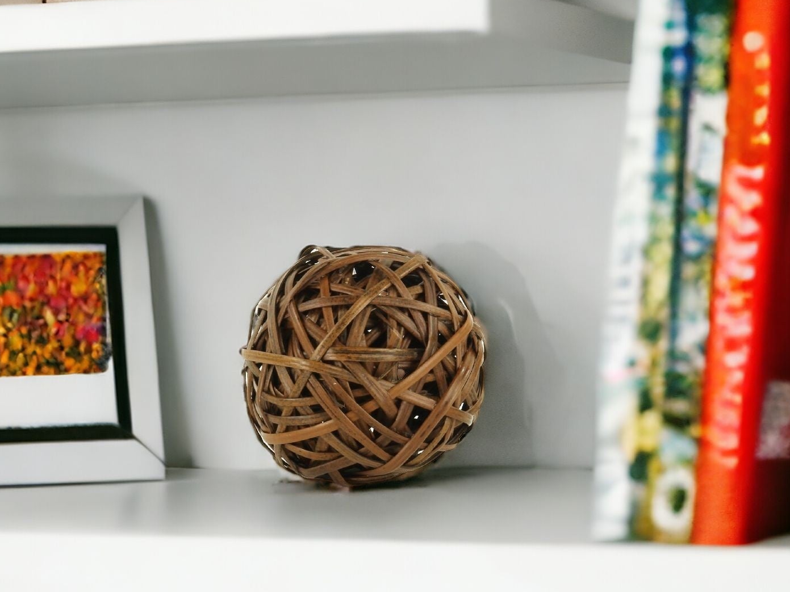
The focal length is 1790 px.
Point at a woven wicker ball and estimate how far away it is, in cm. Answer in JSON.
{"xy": [362, 365], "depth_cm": 91.4}
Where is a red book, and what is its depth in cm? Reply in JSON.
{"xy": [769, 280], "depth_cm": 73.4}
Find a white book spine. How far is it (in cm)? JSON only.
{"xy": [634, 237], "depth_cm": 74.0}
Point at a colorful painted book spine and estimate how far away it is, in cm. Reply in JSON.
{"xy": [701, 194], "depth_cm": 73.7}
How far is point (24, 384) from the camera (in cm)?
106.4
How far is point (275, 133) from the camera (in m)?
1.083
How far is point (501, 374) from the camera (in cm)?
105.2
